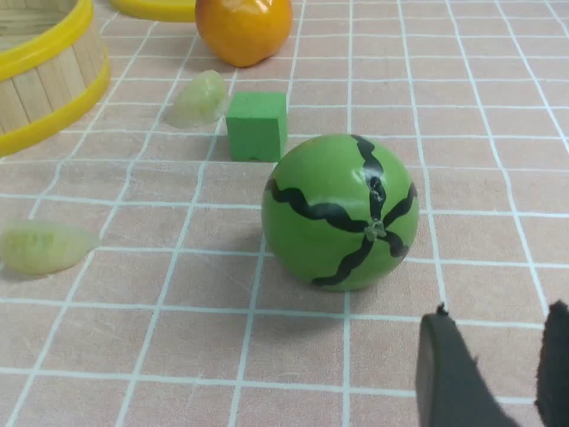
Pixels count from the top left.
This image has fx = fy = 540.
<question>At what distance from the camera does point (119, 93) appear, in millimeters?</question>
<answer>452 mm.</answer>
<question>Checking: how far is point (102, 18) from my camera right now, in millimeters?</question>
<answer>568 mm.</answer>
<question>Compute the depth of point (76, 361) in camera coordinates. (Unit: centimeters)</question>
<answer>26.0 cm.</answer>
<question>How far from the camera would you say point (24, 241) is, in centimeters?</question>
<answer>29.4 cm.</answer>
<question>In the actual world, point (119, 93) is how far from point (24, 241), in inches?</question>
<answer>7.7 in.</answer>
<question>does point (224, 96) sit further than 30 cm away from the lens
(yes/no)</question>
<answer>Yes.</answer>
